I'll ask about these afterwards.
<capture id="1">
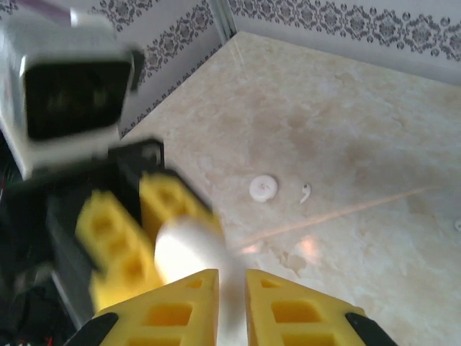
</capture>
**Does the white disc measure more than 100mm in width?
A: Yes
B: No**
B

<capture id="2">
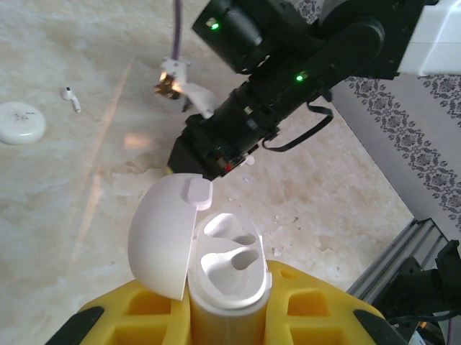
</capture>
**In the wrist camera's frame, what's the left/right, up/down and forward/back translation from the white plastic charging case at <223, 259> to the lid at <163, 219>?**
left: 14mm, up: 11mm and back: 7mm

